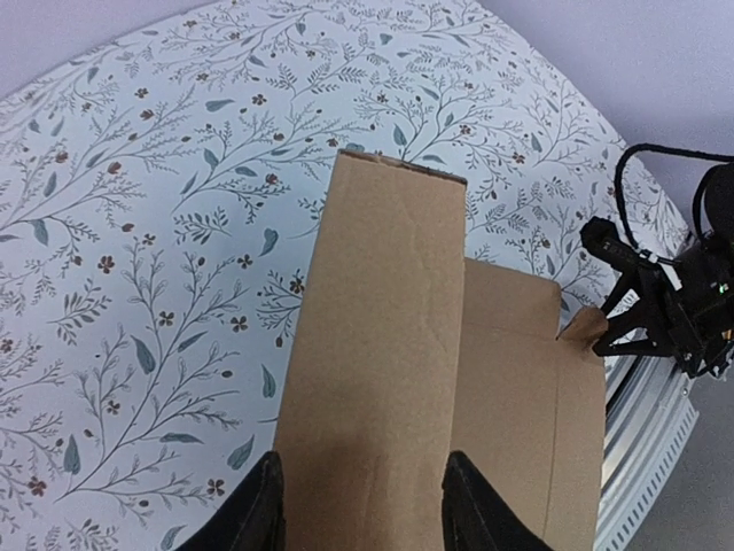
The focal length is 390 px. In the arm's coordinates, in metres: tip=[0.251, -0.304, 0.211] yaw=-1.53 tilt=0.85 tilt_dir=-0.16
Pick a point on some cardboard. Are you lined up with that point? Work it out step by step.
Cardboard: pixel (427, 355)
Where the gripper would land if lowered straight down: (346, 463)
Offset right in the image ~ 0.029 m
Offset up in the image ~ 0.037 m
Image right, in the arm's axes = (cos(yaw), sin(yaw)) = (cos(-1.53), sin(-1.53)) = (0.041, -0.999)
Image up, in the arm's axes = (-sin(yaw), cos(yaw)) = (0.999, 0.041)
Move = offset right * image right + offset up * image up = 0.029 * (0.041, -0.999) + 0.037 * (0.999, 0.041) = (0.038, -0.027) m
Goal = tip + move = (0.251, -0.304) + (0.038, -0.027) = (0.289, -0.331) m
Length of the move = sqrt(0.038**2 + (-0.027)**2) = 0.047 m
Lined up (within 0.02 m)? 0.047 >= 0.02, so no
